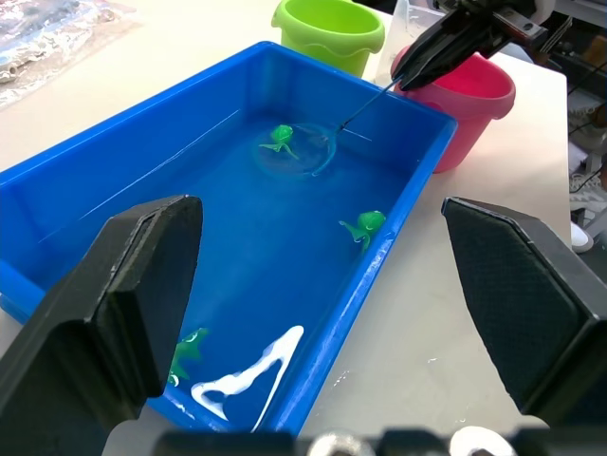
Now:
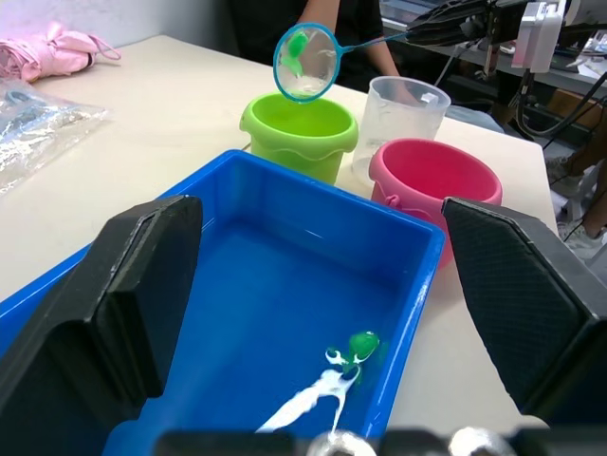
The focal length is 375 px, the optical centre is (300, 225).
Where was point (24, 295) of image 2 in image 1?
[95, 133]
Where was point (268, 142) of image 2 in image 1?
[299, 37]
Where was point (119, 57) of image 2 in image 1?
out of view
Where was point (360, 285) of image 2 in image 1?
[377, 173]
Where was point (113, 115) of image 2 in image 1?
[143, 18]
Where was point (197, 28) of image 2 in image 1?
out of view
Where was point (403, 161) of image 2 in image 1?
hidden
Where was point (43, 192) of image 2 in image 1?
[85, 80]
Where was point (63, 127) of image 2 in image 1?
[98, 24]
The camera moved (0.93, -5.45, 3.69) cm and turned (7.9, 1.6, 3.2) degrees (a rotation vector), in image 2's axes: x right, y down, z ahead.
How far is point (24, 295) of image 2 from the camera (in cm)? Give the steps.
Match in image 1: (95, 133)
Lens distortion: small
Without the rotation = (95, 133) rotated by (-7.9, -1.6, -3.2) degrees = (82, 197)
Shift in y = 197 - 295 = -98 px
Pixels from centre = 197 - 225 = -28 px
Depth = (focal length × move down - pixels from centre × move ahead) / shift = (375 × (-5.45) - (-28) × 3.69) / (-98) = (-2043.75 - (-103.32)) / (-98) = -1940.43 / (-98) = 19.8 cm
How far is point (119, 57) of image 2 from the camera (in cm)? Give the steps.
Match in image 1: out of view, so can't triangulate
Estimated depth ≈ 69.1 cm
